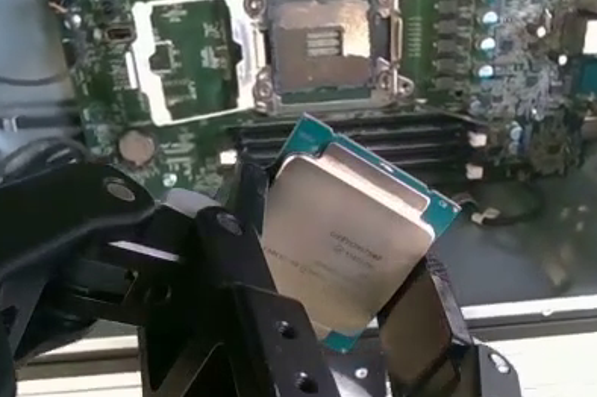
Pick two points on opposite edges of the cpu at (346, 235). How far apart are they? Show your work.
Real span ≈ 4.1 cm
Edge pixels: (271, 174), (402, 281)
Apparent span = sqrt((402 - 271)^2 + (281 - 174)^2) = 169 px
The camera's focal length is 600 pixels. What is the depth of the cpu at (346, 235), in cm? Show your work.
Distance from the camera = focal length * real span / apparent span = 600 * 4.1 / 169 = 14.6 cm
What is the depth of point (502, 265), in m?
0.292
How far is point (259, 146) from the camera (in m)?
0.358
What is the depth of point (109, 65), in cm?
33.4
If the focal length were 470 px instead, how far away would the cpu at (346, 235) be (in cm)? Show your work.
Distance from the camera = focal length * real span / apparent span = 470 * 4.1 / 169 = 11.4 cm
